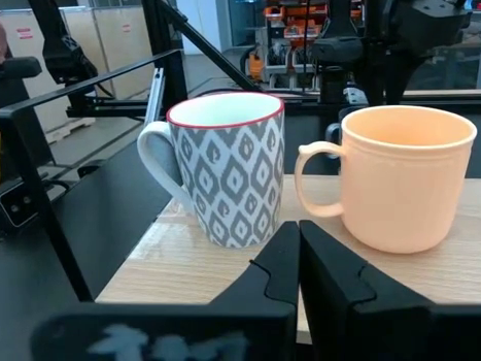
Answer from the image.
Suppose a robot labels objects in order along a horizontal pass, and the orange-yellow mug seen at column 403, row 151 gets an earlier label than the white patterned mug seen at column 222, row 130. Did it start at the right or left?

right

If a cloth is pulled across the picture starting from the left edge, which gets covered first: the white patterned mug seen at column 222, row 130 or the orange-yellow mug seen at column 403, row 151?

the white patterned mug

